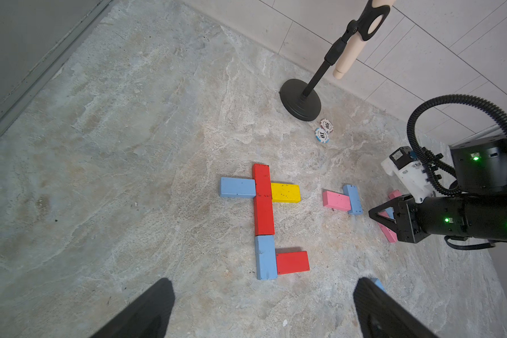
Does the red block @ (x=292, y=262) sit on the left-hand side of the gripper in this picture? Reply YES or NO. NO
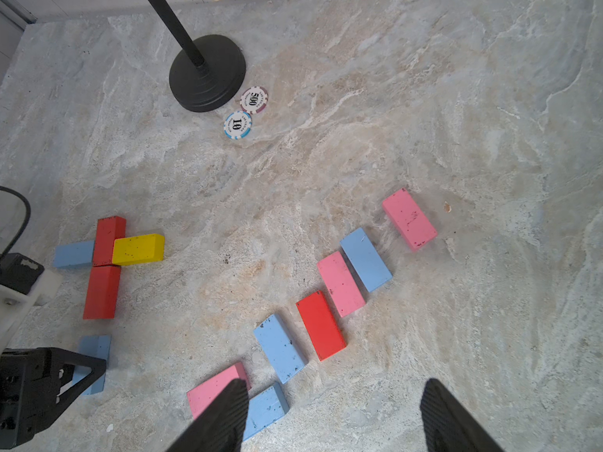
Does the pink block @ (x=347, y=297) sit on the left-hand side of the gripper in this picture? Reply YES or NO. NO
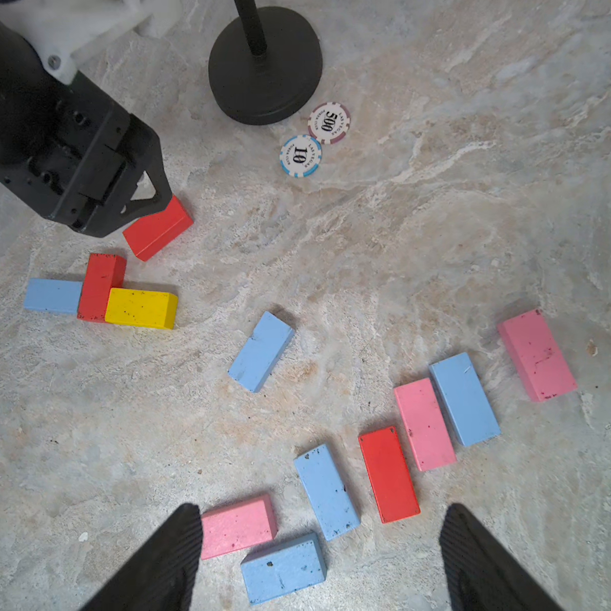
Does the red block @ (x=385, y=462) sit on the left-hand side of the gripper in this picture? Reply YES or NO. NO
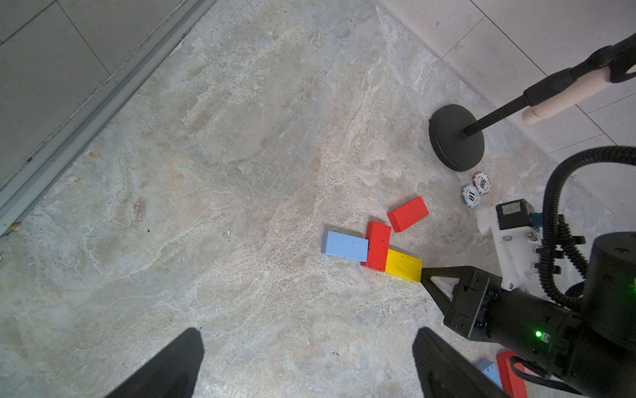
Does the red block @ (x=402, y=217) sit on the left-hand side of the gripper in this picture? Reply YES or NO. NO
